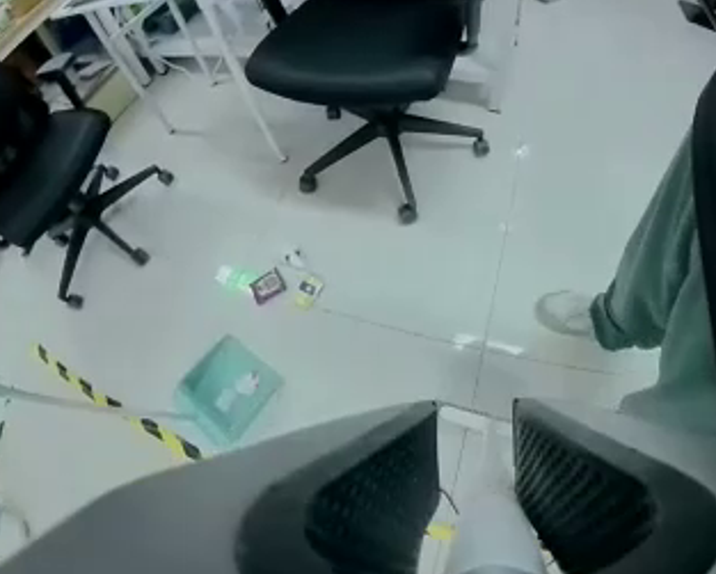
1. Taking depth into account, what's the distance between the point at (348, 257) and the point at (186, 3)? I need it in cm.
189.6
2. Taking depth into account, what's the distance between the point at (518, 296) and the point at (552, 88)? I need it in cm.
101.0
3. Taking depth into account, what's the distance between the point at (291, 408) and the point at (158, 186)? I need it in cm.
109.7
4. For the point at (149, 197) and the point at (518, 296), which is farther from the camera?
point at (149, 197)
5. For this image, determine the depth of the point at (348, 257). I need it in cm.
111.2
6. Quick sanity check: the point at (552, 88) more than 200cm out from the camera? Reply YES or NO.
NO
